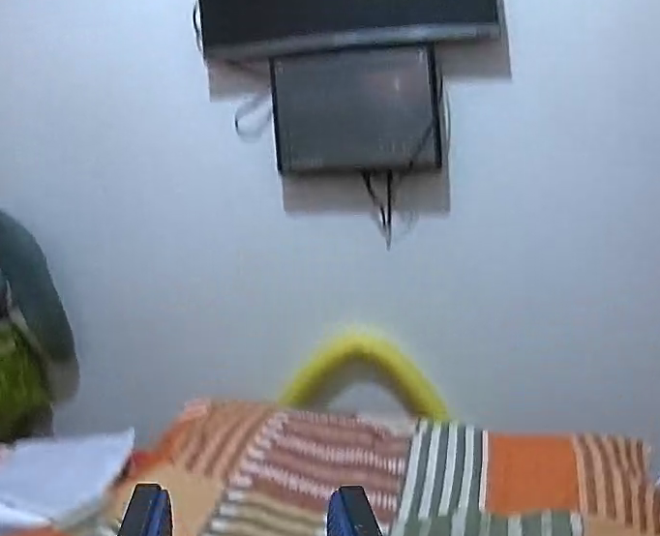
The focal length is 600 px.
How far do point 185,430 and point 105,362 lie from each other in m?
1.005

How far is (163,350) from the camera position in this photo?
165.6 cm

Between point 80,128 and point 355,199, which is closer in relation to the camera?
point 355,199

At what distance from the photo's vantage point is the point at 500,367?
4.779 ft

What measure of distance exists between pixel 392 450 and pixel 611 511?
11.71 inches

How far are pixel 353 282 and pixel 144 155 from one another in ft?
2.193

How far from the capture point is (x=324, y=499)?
663 mm

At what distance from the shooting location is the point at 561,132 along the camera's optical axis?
1338 mm

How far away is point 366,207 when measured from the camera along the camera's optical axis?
58.03 inches

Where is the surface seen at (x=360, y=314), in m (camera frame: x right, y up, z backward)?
(0.077, -0.118, -1.518)

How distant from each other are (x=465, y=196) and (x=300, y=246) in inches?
17.09

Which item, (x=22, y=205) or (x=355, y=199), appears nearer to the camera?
(x=355, y=199)

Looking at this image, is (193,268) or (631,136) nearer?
(631,136)

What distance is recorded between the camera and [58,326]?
1627 mm

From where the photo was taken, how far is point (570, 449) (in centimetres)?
68.9

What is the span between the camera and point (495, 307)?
1437 mm

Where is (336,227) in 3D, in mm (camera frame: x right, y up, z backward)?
(16, 100, -1497)

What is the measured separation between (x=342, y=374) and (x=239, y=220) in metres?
0.482

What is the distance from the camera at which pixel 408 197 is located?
144.5cm

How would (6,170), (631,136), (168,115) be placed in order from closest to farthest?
(631,136), (168,115), (6,170)

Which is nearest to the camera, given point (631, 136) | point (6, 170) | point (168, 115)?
point (631, 136)

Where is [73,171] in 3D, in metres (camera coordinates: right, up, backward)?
(-0.743, 0.303, -1.639)

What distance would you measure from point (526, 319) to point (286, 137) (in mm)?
725
